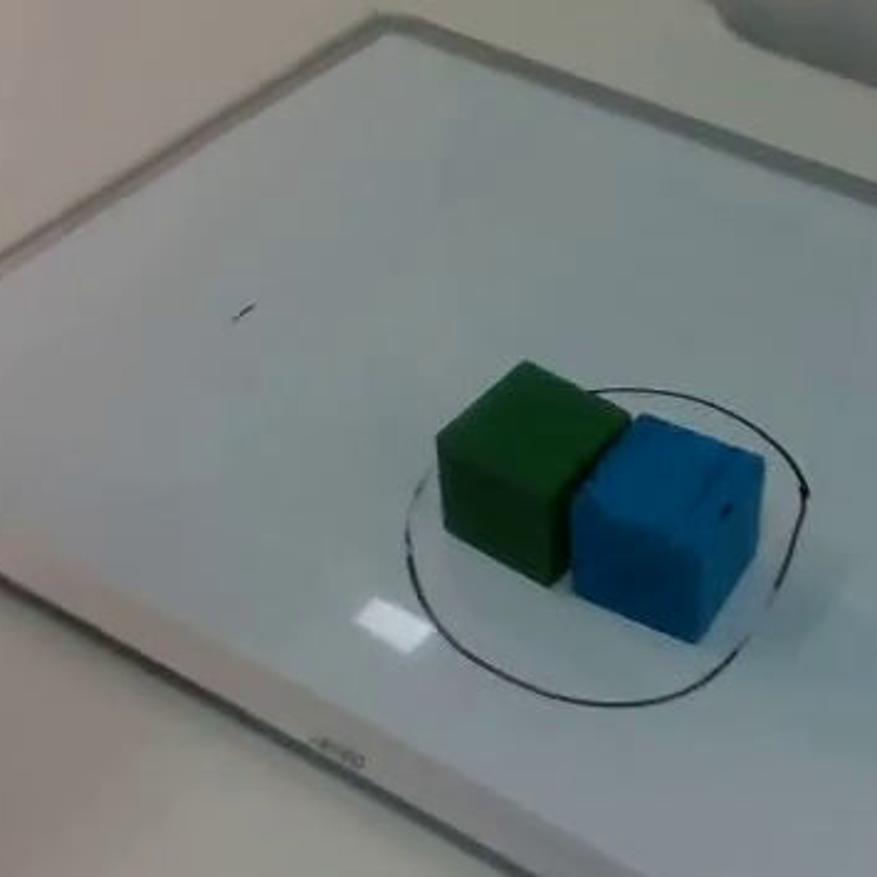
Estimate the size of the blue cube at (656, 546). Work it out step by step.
Actual size ≈ 6.7 cm
Endpoints: (629, 616), (701, 435)
Size in the image = √((701 - 629)² + (616 - 435)²) = 195 px
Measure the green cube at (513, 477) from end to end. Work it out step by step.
Actual size ≈ 6.5 cm
Endpoints: (479, 547), (562, 381)
Size in the image = √((562 - 479)² + (547 - 381)²) = 186 px
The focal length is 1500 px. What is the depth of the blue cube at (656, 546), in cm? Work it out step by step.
Distance from the camera = focal length × actual size / size in the image = 1500 × 6.7 / 195 = 51.5 cm
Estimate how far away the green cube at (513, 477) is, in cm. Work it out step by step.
Distance from the camera = focal length × actual size / size in the image = 1500 × 6.5 / 186 = 52.4 cm
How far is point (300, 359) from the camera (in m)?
0.614
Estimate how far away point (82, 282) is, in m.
0.645
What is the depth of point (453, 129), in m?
0.738
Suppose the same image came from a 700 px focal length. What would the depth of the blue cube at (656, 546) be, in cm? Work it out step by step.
Distance from the camera = focal length × actual size / size in the image = 700 × 6.7 / 195 = 24.1 cm
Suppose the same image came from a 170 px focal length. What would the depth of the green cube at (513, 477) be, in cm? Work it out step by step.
Distance from the camera = focal length × actual size / size in the image = 170 × 6.5 / 186 = 5.9 cm
